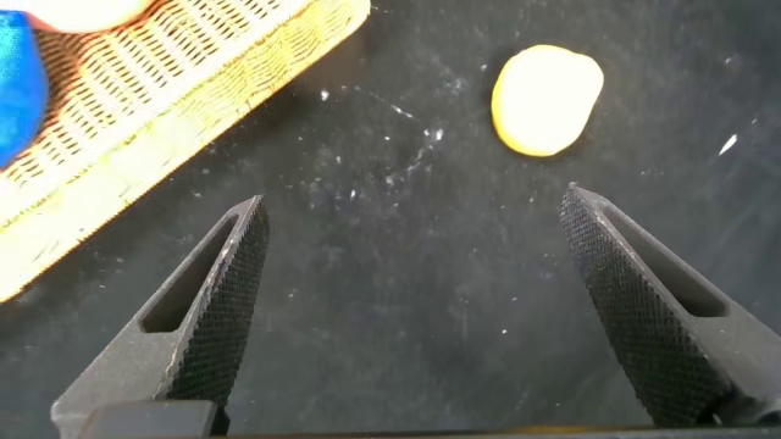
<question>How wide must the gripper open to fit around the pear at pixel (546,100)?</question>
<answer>About 6.6 centimeters, judging by the image.</answer>
